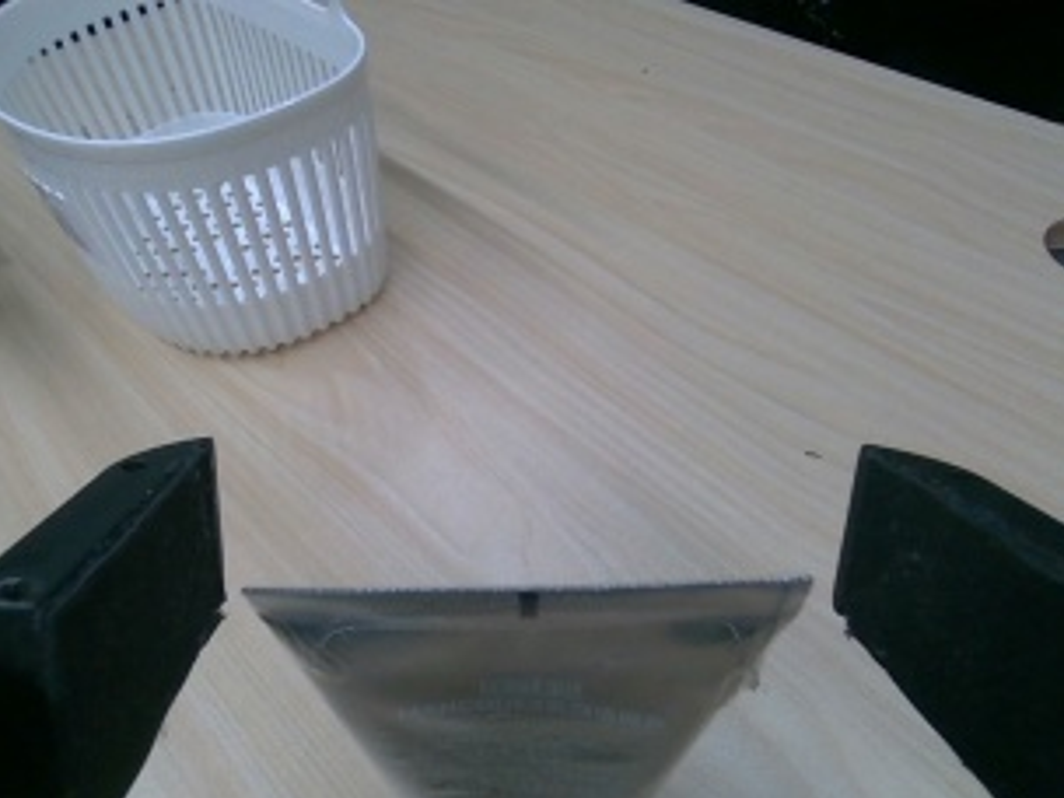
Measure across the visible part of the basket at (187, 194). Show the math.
True size ≈ 12.2 cm
Edge pixels: (26, 178), (379, 178)
Size in pixels = 379 - 26 = 353 px
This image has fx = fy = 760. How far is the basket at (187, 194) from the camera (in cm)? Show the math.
Depth = focal length × true size / size in pixels = 760 × 12.2 / 353 = 26.3 cm
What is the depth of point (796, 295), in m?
0.311
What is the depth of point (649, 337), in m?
0.302
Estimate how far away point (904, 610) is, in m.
0.087
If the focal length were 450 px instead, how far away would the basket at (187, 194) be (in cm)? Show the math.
Depth = focal length × true size / size in pixels = 450 × 12.2 / 353 = 15.6 cm
